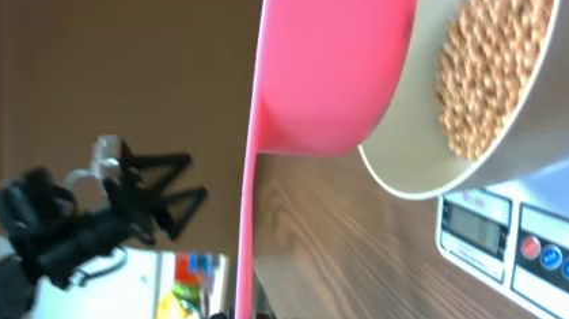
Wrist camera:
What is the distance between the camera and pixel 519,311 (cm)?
Pixel 519,311 sits about 28.9 centimetres away.

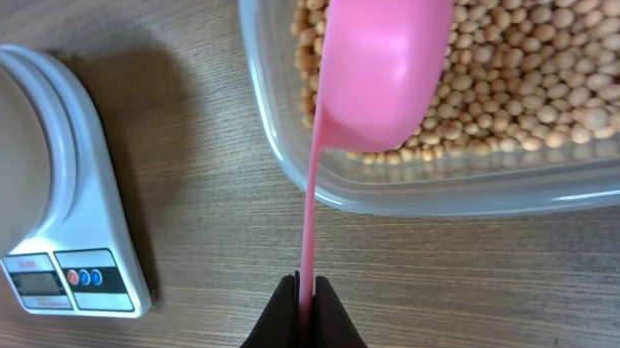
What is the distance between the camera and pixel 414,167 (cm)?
Pixel 414,167 sits about 13.7 centimetres away.

